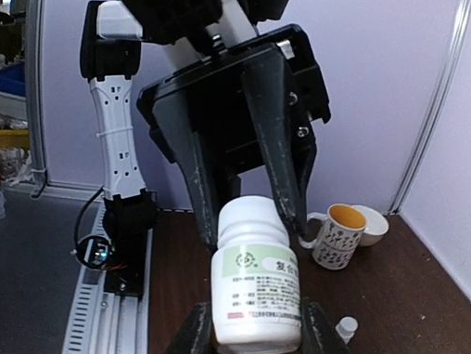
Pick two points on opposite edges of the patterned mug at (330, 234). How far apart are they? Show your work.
True span ≈ 13.5 cm
Edge pixels: (318, 263), (344, 204)
Span in the image = sqrt((344 - 318)^2 + (263 - 204)^2) = 64 px
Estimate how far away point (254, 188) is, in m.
0.786
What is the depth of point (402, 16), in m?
0.670
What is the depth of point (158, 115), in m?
0.145
